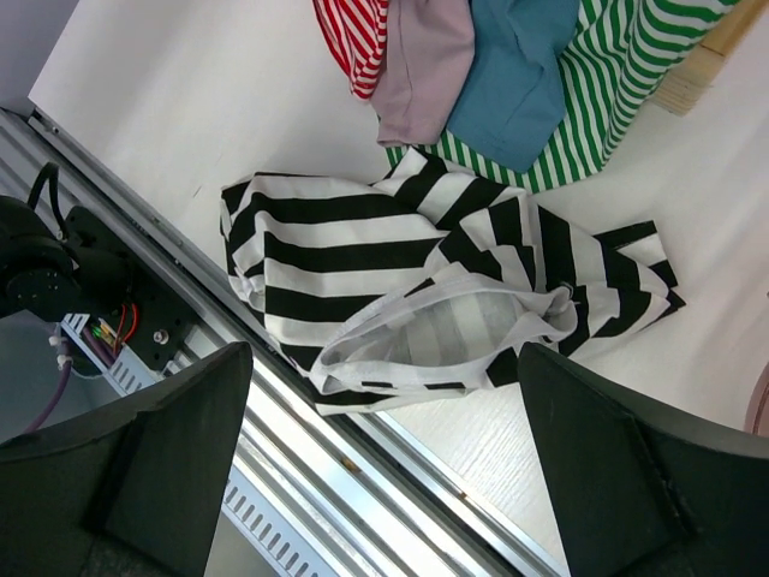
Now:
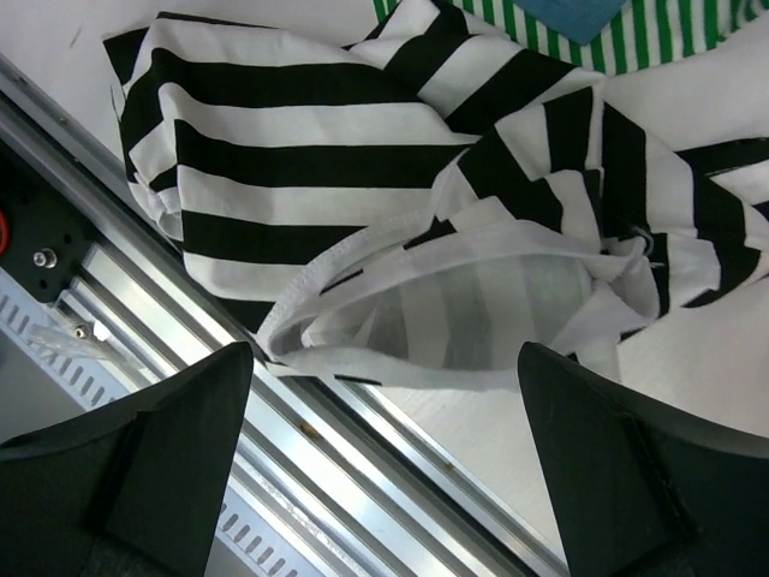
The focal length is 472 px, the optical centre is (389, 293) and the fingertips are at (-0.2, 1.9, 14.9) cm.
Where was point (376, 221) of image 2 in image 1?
[391, 291]
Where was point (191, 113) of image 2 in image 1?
[274, 228]
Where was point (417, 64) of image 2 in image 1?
[414, 191]
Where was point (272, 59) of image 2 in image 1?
[323, 194]
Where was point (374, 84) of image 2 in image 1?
[388, 205]
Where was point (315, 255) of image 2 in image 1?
[350, 315]
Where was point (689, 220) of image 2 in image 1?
[601, 276]
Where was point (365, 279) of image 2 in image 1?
[380, 316]
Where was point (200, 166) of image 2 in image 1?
[278, 259]
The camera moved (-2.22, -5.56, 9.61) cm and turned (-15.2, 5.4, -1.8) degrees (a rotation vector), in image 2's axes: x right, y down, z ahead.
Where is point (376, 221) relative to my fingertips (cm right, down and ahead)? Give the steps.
In image 1: (391, 291)
Lens distortion: small
Without the rotation = (391, 291) rotated by (15.2, -5.4, 1.8) degrees = (347, 162)
Parallax in y = 162 − 221 = -59 px
Pixels from centre = 162 − 293 = -131 px
Depth = (focal length × move down − pixels from centre × move ahead) ÷ parallax = (472 × (-5.56) − (-131) × 9.61) ÷ (-59) = (-2624.32 − (-1258.91)) ÷ (-59) = -1365.41 ÷ (-59) = 23.1 cm
Right of the camera = (x − centre x) × depth ÷ focal length = (376 − 389) × 23.1 ÷ 472 = -0.6 cm
Down from the camera = (y − centre y) × depth ÷ focal length = (221 − 293) × 23.1 ÷ 472 = -3.5 cm
Offset = (right, down, depth) − fingertips = (-0.6, -3.5, 23.1) − (-0.2, 1.9, 14.9) = (-0.4, -5.4, 8.2) cm
Between the fingers? no
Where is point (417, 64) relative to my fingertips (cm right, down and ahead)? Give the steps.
In image 1: (414, 191)
Lens distortion: small
Without the rotation = (414, 191) rotated by (15.2, -5.4, 1.8) degrees = (375, 49)
Parallax in x = 375 − 417 = -42 px
Pixels from centre = 375 − 389 = -14 px
Depth = (focal length × move right − pixels from centre × move ahead) ÷ parallax = (472 × (-2.22) − (-14) × 9.61) ÷ (-42) = (-1047.84 − (-134.54)) ÷ (-42) = -913.3 ÷ (-42) = 21.7 cm
Right of the camera = (x − centre x) × depth ÷ focal length = (417 − 389) × 21.7 ÷ 472 = 1.3 cm
Down from the camera = (y − centre y) × depth ÷ focal length = (64 − 293) × 21.7 ÷ 472 = -10.5 cm
Offset = (right, down, depth) − fingertips = (1.3, -10.5, 21.7) − (-0.2, 1.9, 14.9) = (1.5, -12.4, 6.8) cm
Between the fingers? no
